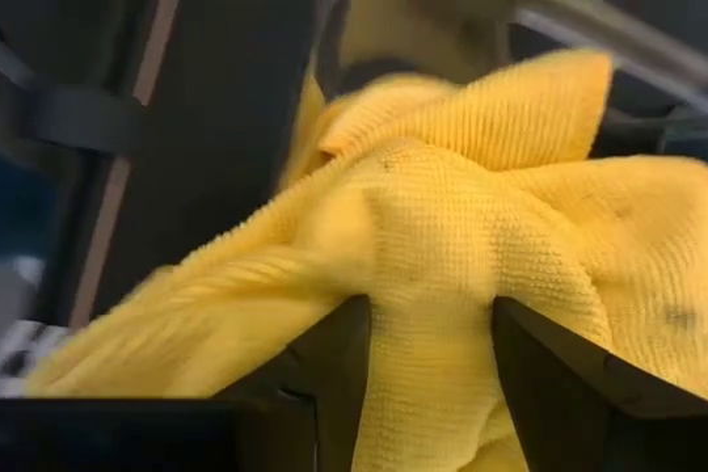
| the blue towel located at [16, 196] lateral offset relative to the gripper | Left by 6.8 inches |
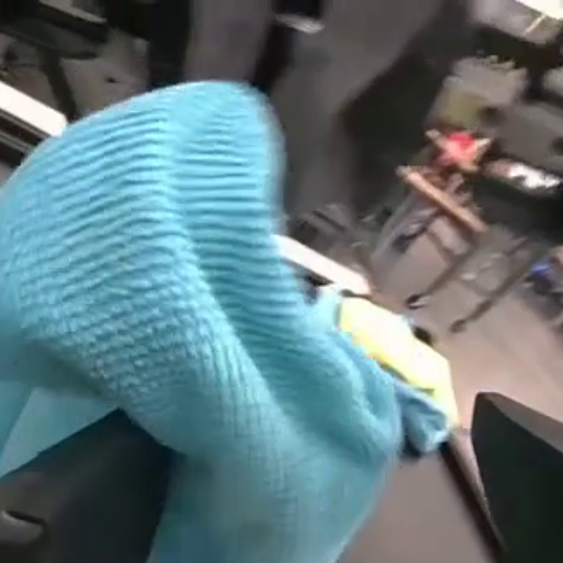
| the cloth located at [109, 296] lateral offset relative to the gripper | Left by 1.3 inches |
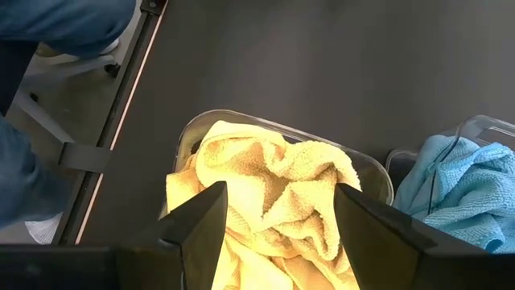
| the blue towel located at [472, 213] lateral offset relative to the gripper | Right by 5.9 inches |
